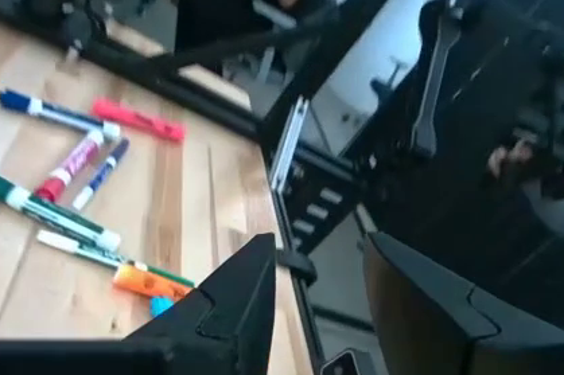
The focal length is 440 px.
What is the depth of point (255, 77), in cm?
241.9
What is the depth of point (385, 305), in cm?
9.1
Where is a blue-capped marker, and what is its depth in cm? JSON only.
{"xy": [16, 101], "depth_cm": 43.3}
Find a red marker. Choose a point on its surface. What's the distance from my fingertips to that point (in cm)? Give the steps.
Where the fingertips would meet: at (324, 255), depth ≈ 11.0 cm
Red marker: at (112, 112), depth ≈ 52.1 cm
Ahead = object depth − fingertip depth = 52.1 − 11.0 = 41.1 cm
Right of the fingertips ≈ -21.6 cm
Down from the fingertips ≈ -9.9 cm
Straight-line distance = √(ahead² + right² + down²) = √(41.1² + (-21.6)² + (-9.9)²) = 47.5 cm
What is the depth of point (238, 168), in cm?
63.1
